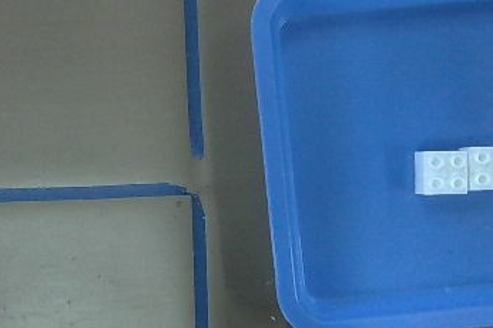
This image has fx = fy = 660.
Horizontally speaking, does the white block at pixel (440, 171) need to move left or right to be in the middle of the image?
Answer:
left
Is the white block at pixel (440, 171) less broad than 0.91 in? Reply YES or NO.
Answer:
NO
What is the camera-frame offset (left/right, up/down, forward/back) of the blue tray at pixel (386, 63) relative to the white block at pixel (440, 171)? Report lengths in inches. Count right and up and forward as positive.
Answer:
[-1.3, 3.3, 0.8]
